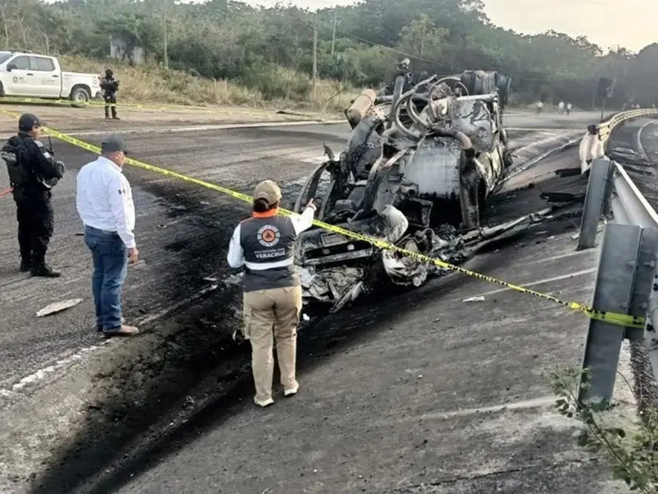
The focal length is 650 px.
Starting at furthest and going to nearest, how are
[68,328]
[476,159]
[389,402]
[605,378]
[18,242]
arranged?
[476,159] → [18,242] → [68,328] → [389,402] → [605,378]

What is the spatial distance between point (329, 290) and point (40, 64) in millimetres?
19420

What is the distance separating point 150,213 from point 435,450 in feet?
22.5

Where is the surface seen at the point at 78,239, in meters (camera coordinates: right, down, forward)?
(-3.09, -0.09, 7.99)

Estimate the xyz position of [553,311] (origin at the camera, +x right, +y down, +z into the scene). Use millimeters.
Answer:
(1687, 488, 4879)

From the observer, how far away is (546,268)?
625cm

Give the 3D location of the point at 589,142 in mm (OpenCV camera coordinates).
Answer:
(4561, -1823, 11352)

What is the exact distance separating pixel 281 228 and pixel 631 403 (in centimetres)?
234

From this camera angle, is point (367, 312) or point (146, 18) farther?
point (146, 18)

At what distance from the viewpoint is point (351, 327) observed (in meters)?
6.04

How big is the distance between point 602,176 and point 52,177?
17.4 feet

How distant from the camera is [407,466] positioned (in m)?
3.34

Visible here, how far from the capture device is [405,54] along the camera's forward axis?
61000mm

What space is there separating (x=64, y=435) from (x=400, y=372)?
2.29 meters

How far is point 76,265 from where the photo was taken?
23.5 ft

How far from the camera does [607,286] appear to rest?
10.1 feet

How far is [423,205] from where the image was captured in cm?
795

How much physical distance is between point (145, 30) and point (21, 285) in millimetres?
35882

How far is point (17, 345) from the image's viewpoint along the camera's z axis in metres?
5.23

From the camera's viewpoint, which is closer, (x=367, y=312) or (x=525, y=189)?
(x=367, y=312)

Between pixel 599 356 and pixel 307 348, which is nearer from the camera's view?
pixel 599 356

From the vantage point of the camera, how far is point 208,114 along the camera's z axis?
25.2 metres

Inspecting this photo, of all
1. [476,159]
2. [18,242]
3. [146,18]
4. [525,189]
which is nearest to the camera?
[18,242]
